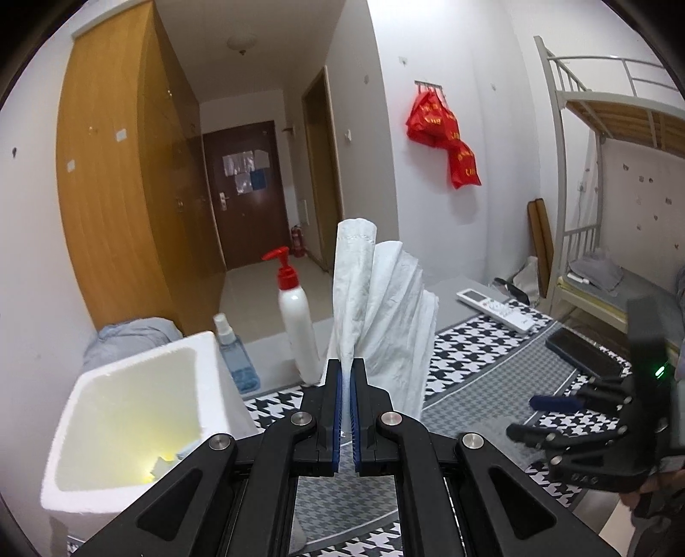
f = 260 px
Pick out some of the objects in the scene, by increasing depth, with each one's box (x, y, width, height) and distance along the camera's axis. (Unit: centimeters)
white pump bottle: [262, 246, 60, 139]; 32.9 cm
white remote control: [456, 288, 78, 46]; 43.6 cm
red plastic bag: [406, 90, 41, 57]; 107.2 cm
red plastic bag: [448, 141, 33, 48]; 128.0 cm
brown door: [303, 71, 39, 199]; 242.5 cm
brown door: [203, 121, 87, 148]; 310.5 cm
red fire extinguisher: [291, 225, 15, 33]; 365.4 cm

